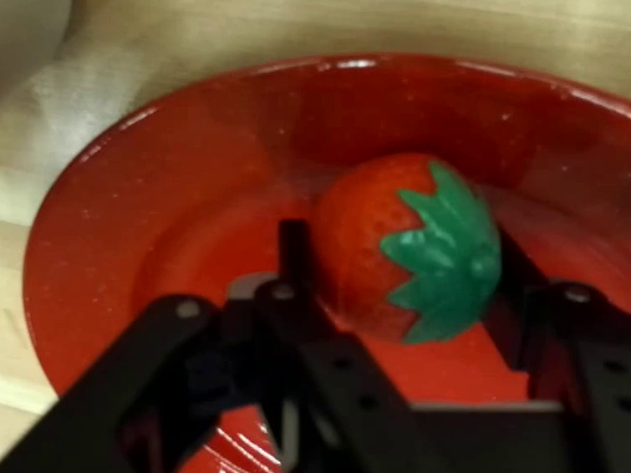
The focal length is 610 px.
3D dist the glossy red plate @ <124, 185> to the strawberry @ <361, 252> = 2.9 inches
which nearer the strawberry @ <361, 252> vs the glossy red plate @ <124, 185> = the strawberry
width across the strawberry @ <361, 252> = 1.6 inches
